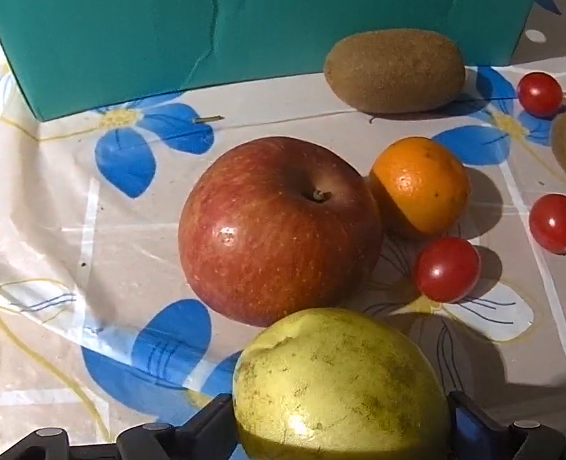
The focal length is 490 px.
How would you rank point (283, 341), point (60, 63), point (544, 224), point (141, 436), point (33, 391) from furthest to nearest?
point (60, 63), point (544, 224), point (33, 391), point (283, 341), point (141, 436)

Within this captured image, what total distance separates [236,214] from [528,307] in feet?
0.423

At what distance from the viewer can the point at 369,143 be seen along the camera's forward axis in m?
0.232

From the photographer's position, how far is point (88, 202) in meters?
0.214

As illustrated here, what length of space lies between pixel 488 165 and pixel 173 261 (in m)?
0.156

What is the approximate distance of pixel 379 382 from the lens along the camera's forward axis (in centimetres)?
10.7

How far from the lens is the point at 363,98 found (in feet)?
0.747

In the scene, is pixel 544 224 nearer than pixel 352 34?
Yes

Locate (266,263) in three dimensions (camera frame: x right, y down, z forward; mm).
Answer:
(-5, 10, 140)

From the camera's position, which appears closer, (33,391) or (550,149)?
(33,391)

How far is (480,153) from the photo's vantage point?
0.231 m

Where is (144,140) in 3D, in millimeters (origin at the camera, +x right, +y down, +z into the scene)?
(-69, -45, 233)

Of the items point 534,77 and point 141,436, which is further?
point 534,77

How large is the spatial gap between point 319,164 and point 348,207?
0.018 m

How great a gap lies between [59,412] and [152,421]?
39 millimetres

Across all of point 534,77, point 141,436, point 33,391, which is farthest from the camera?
point 534,77

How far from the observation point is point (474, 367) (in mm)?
171

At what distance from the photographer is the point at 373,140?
234 mm

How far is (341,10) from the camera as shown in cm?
22.6

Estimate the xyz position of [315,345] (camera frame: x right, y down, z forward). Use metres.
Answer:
(0.008, 0.028, 0.115)

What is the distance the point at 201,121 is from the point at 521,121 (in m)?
0.173

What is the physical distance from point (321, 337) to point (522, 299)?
115 millimetres

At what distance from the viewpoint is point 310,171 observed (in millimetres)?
160
